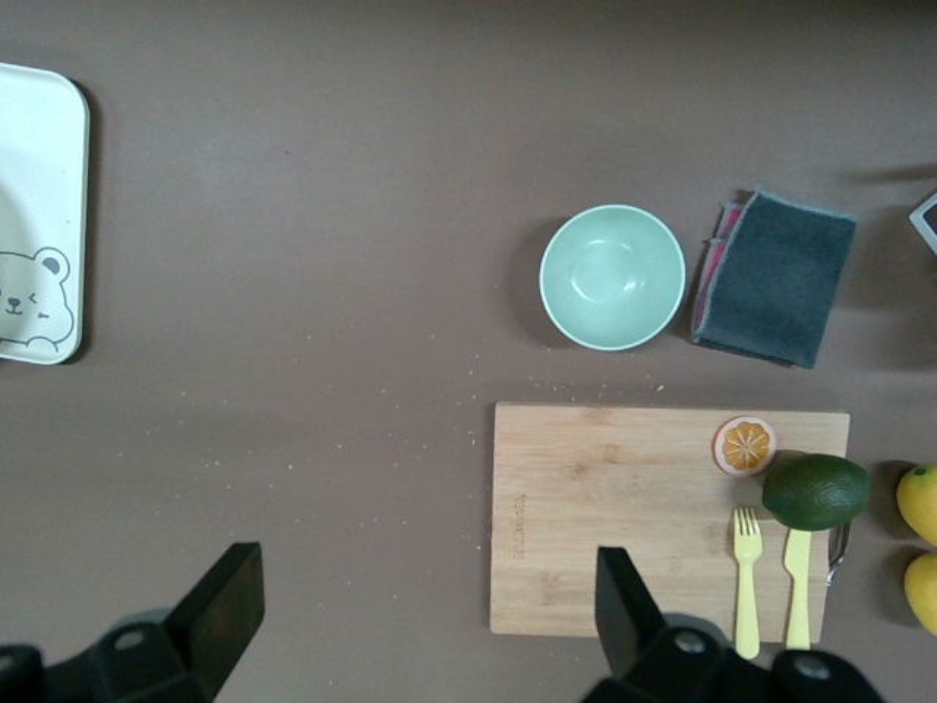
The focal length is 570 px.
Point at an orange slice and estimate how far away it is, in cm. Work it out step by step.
Position in the image: (743, 443)
Edge pixels: (713, 445), (776, 445)
Span in pixels = 776 - 713 = 63 px
Real span ≈ 5.9 cm
Depth = focal length × real span / span in pixels = 570 × 5.9 / 63 = 53.4 cm
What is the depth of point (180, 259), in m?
0.526
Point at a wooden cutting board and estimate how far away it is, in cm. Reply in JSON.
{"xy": [590, 476], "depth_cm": 53.3}
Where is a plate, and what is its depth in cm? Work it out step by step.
Position in the image: (44, 110)
Edge pixels: (44, 71), (44, 363)
Span in pixels = 363 - 71 = 292 px
Real span ≈ 26.6 cm
Depth = focal length × real span / span in pixels = 570 × 26.6 / 292 = 51.9 cm
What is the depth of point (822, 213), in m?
0.488
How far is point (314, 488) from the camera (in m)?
0.560
